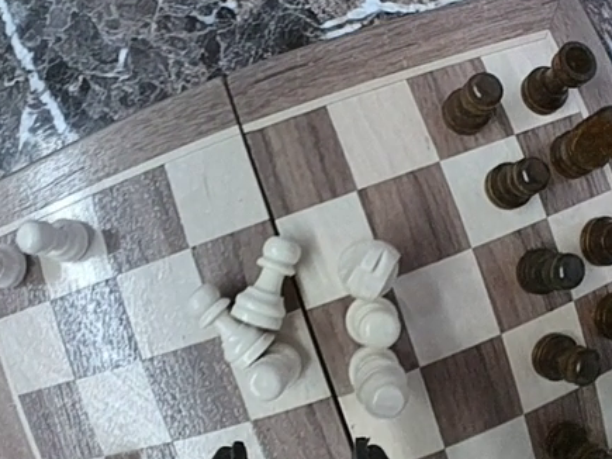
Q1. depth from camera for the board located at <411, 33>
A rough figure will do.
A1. 16 centimeters.

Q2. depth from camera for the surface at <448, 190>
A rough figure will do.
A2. 15 centimeters.

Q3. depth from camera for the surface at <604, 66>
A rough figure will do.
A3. 15 centimeters.

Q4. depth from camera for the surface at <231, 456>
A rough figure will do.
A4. 9 centimeters.

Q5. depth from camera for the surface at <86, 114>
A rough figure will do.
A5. 19 centimeters.

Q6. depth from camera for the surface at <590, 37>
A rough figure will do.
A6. 16 centimeters.

